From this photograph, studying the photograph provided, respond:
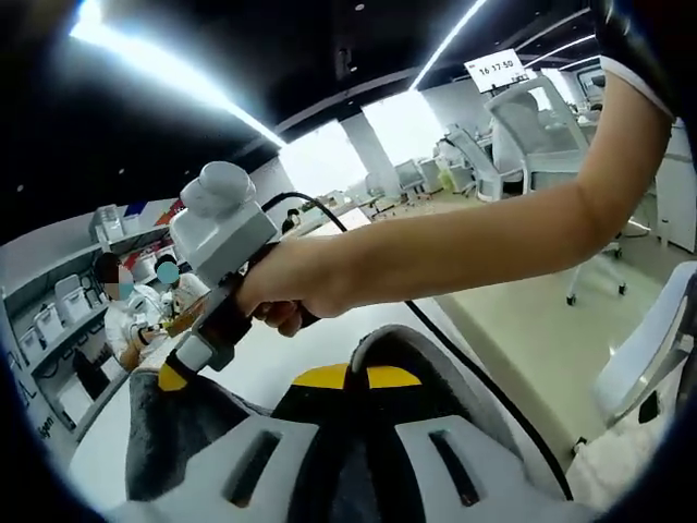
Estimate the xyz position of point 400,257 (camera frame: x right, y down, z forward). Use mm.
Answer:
(27, -2, 128)

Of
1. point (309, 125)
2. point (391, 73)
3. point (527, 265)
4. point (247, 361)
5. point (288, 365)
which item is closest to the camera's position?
point (527, 265)

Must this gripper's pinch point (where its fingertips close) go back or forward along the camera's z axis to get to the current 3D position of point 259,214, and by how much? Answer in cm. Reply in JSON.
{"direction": "forward", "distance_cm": 2.8}

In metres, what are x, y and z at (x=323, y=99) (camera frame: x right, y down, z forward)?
(-0.622, -3.512, 4.071)

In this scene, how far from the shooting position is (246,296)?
5.61 inches

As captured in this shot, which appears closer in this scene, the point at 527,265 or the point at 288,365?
the point at 527,265

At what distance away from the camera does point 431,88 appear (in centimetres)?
443.3

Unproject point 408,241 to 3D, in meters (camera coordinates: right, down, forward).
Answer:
(0.032, -0.012, 0.128)

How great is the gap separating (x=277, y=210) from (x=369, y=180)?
2245mm

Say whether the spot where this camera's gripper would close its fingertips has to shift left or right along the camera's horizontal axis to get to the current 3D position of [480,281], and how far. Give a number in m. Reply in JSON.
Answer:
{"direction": "right", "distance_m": 0.082}

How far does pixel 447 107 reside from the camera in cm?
451.7

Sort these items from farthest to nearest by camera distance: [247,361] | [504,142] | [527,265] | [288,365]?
1. [504,142]
2. [247,361]
3. [288,365]
4. [527,265]

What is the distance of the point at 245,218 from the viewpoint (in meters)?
0.145

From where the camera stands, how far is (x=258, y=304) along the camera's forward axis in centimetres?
16.2

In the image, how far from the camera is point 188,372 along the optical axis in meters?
0.121

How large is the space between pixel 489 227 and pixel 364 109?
5.796 meters

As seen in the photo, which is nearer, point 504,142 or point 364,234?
point 364,234

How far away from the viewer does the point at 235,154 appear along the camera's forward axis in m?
4.029

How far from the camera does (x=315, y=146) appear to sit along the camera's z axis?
16.076 ft

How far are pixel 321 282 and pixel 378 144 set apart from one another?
214.44 inches

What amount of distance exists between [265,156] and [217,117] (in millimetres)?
2411

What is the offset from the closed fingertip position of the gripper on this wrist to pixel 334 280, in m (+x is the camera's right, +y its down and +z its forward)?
(-0.008, -0.039, 0.012)

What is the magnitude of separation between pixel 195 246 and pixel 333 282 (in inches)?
3.89

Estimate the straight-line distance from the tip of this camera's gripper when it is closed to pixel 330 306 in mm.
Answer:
32

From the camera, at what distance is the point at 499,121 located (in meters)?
0.767

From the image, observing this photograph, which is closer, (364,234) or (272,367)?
(364,234)

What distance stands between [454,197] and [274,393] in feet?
13.131
